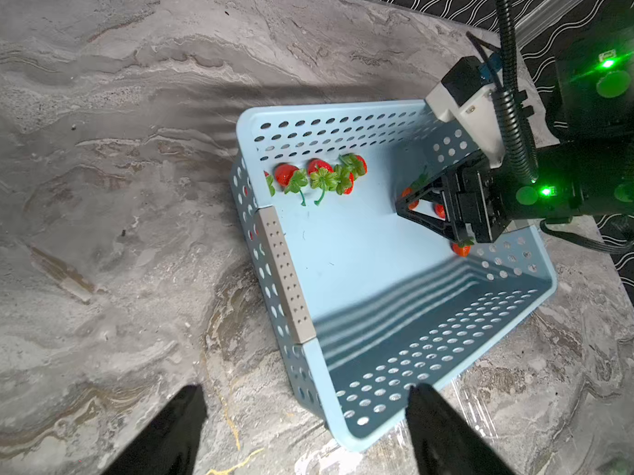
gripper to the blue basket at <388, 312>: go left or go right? The answer is right.
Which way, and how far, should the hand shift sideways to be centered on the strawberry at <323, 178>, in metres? It's 0.013 m right.
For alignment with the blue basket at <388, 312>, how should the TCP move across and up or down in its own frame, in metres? Shift 0.080 m right and 0.125 m down.
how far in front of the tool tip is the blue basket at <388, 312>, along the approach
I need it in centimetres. Around 18.5 cm to go.
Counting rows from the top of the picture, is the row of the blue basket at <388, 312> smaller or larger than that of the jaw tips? The row number is smaller for the blue basket at <388, 312>.
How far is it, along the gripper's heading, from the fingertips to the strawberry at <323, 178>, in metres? 0.228 m.
